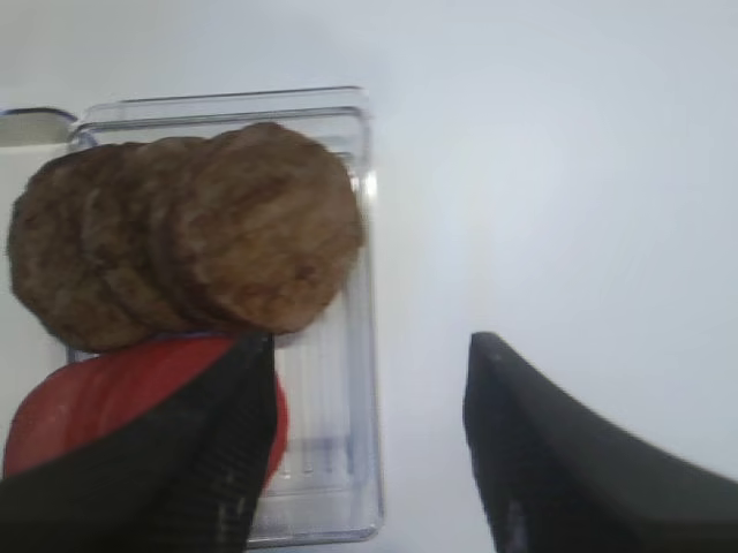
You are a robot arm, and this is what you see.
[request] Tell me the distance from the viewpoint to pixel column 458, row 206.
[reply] It's 295 mm away.
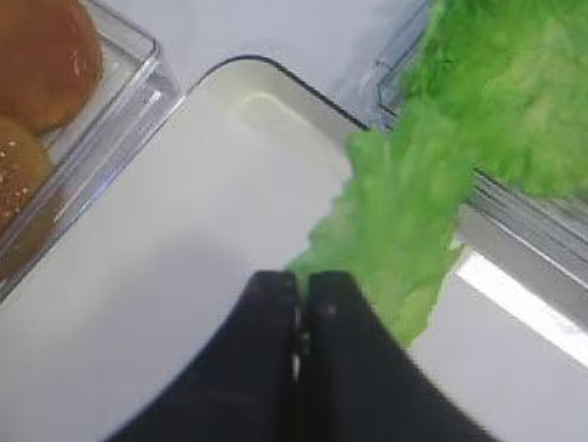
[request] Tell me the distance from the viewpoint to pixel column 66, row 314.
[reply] It's 438 mm away.
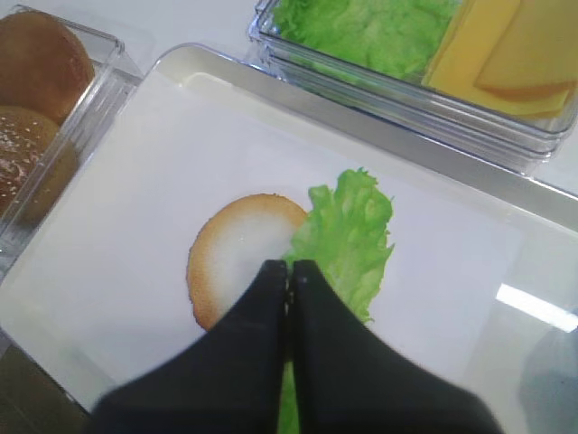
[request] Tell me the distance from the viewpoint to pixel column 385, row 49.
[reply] It's 295 mm away.
